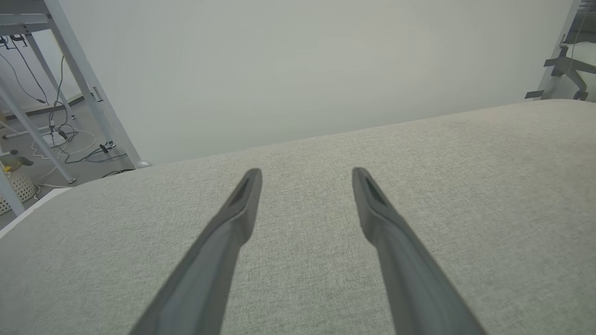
Please report the distance between the lens and the surface at (309, 69). [cm] Format: JSON
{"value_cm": 54.1}
From the camera's point of view, is the surface at (95, 186) or the surface at (513, 255) farther away? Format: JSON
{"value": "surface at (95, 186)"}
How far does the camera sit from the surface at (218, 294)? [cm] Format: JSON
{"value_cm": 6.3}
Let me know the depth of the surface at (374, 91). [cm] Format: JSON
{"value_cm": 59.0}
Say how far the surface at (387, 84) is from the surface at (218, 294). [cm] Format: JSON
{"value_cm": 62.3}
Hey, which is nearer the camera, the surface at (387, 84) or the surface at (276, 301)? Format: JSON
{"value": "surface at (276, 301)"}
Let me check the distance from the surface at (276, 301) to the surface at (374, 91). [cm] Format: JSON
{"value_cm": 55.2}
Give the 3D distance separating the surface at (513, 255) and the surface at (95, 186). [cm] Format: JSON
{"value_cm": 52.6}
